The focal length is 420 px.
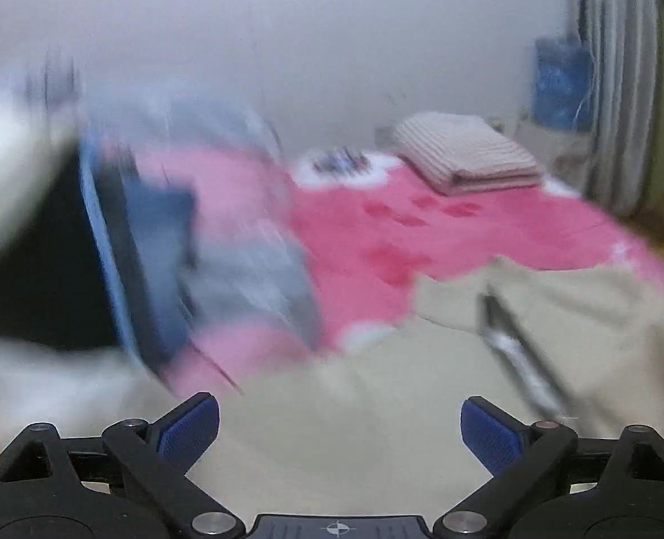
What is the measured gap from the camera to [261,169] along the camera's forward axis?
1.993ft

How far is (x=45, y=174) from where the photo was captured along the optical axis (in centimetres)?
29.3

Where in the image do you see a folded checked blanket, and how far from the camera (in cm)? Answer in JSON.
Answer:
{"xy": [468, 152], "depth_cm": 79.0}

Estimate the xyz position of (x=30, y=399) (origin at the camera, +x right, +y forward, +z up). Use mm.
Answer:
(-190, 208, -77)

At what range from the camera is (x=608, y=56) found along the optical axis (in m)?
1.273

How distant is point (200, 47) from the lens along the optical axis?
1333 mm

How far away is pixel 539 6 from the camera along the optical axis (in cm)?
137.5

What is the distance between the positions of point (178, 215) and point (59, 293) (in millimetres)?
174

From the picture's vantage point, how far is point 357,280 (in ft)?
1.945

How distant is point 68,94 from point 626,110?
5.889 ft

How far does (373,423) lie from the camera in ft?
1.197

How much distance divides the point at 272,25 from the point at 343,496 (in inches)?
59.11

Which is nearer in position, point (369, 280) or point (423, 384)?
point (423, 384)

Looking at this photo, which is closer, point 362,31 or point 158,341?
point 158,341

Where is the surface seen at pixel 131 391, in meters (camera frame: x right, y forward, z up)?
(-0.135, 0.254, -0.079)

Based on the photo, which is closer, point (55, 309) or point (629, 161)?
point (55, 309)

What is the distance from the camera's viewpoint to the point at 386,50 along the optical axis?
1.453 meters

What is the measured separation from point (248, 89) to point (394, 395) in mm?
1373
